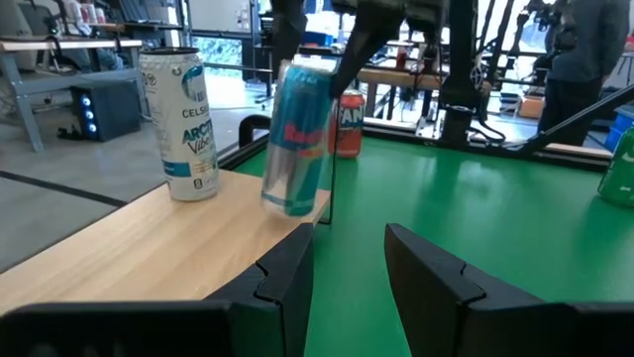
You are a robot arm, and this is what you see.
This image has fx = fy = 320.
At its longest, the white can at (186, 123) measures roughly 16.1 cm.
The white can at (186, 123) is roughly 5.6 cm across.
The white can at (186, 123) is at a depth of 32.4 cm.
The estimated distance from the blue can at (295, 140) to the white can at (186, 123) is 12.2 cm.
